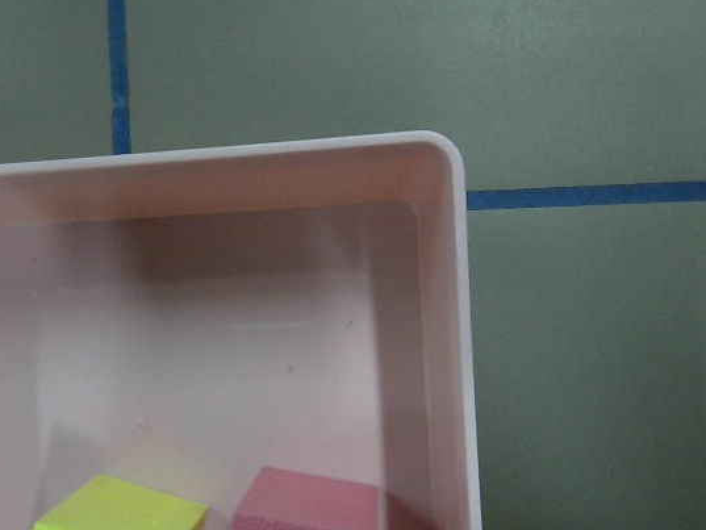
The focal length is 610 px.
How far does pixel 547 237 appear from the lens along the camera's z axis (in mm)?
316

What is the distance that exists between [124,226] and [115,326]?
54 millimetres

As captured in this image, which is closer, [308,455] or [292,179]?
[292,179]

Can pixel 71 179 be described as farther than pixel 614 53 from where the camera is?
No

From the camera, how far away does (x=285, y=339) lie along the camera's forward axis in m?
0.319

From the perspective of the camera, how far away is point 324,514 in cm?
27.1

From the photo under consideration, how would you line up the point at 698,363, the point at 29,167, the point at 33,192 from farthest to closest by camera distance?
the point at 698,363 > the point at 33,192 > the point at 29,167

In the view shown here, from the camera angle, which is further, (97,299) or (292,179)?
(97,299)

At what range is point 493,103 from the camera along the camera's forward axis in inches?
12.55

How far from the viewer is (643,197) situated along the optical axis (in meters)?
0.314

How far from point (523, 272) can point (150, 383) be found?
0.205 metres

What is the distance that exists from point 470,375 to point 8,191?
0.667 ft

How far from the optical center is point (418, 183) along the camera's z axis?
0.273m

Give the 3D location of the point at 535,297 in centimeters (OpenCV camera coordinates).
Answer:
(9.4, 1.7, 31.5)

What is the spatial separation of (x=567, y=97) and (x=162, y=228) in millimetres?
223

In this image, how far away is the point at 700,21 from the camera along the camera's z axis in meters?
0.315

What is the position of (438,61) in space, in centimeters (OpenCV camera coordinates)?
(4.5, -10.7, 32.1)

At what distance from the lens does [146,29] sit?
0.329 metres

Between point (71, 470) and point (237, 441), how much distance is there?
3.64 inches

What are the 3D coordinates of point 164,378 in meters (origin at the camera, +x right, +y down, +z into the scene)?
(-0.100, 0.060, 0.321)

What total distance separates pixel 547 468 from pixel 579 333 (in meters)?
0.071

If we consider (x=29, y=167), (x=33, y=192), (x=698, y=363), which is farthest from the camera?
(x=698, y=363)

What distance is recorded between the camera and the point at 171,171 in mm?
236
